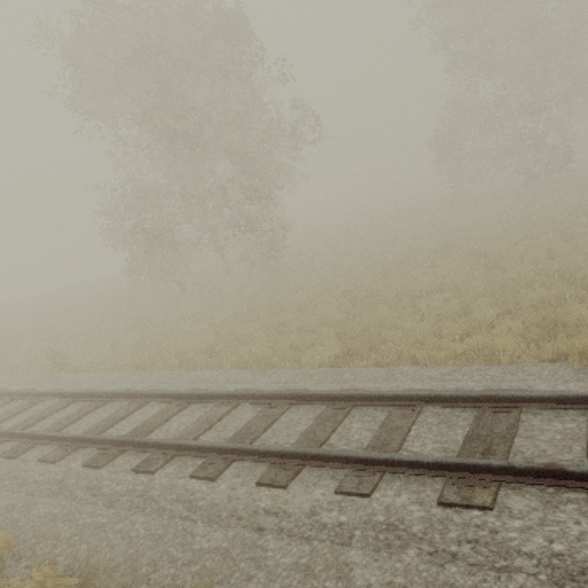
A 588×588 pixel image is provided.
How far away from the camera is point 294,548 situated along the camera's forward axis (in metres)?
5.06

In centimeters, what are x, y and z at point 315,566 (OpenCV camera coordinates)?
(22, 262, 473)

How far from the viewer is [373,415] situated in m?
7.09

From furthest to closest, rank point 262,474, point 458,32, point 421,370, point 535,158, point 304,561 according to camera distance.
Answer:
1. point 535,158
2. point 458,32
3. point 421,370
4. point 262,474
5. point 304,561

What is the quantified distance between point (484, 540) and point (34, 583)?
4886 millimetres

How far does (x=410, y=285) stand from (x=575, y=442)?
984 cm

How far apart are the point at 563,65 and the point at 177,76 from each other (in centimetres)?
1901

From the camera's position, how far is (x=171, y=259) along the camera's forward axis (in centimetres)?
2091

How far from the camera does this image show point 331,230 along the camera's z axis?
3178cm

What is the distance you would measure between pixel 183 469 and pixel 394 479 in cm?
300

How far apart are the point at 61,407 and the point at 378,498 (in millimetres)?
7815

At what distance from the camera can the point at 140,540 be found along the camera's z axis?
5.90 m

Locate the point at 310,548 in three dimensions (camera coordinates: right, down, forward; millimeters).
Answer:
(179, 2576, 4998)

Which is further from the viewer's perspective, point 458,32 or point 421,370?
point 458,32

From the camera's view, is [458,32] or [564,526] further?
[458,32]

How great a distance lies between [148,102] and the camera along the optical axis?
19.0 m

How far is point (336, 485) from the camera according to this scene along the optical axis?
5664 millimetres

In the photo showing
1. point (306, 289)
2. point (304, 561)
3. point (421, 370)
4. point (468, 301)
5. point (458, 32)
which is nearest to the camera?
point (304, 561)

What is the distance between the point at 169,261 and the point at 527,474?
707 inches

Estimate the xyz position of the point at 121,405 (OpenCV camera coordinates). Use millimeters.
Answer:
(-3275, 2186, 10104)

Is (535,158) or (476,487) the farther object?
(535,158)

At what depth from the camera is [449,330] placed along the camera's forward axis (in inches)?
415
